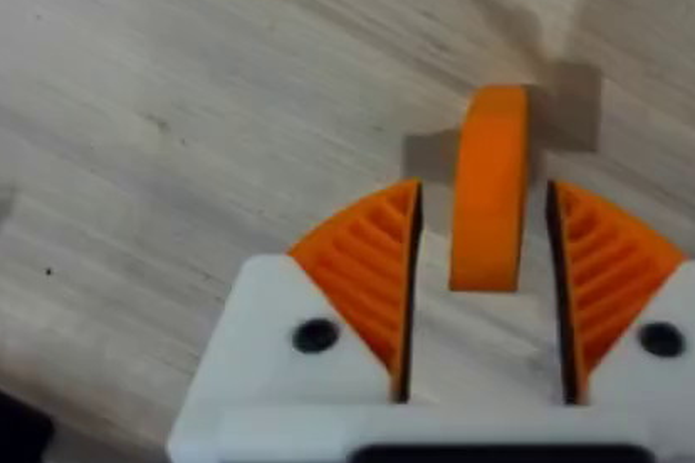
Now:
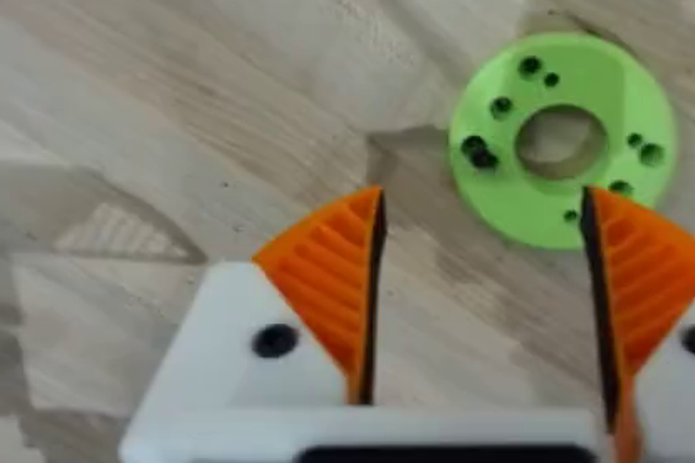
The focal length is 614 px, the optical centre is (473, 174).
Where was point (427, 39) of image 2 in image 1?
out of view
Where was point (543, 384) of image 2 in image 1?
[344, 69]
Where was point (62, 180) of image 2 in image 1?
out of view
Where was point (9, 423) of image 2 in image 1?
out of view
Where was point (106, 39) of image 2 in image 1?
out of view
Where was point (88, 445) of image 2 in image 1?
out of view
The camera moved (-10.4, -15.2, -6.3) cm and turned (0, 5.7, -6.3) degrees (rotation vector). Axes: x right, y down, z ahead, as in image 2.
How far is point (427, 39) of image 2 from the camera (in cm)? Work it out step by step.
In image 1: out of view, so can't triangulate
Estimated depth ≈ 24.6 cm
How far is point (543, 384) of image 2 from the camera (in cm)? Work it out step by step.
In image 1: (344, 69)
Lens distortion: small
With the camera's turn undone = (344, 69) rotated by (0, -5.7, 6.3) degrees = (292, 49)
Shift in y = 49 − 384 = -335 px
Pixels from centre = 49 − 174 = -125 px
Depth = (focal length × move down − pixels from centre × move ahead) ÷ shift = (614 × (-15.2) − (-125) × (-6.3)) ÷ (-335) = (-9332.8 − 787.5) ÷ (-335) = -10120.3 ÷ (-335) = 30.2 cm
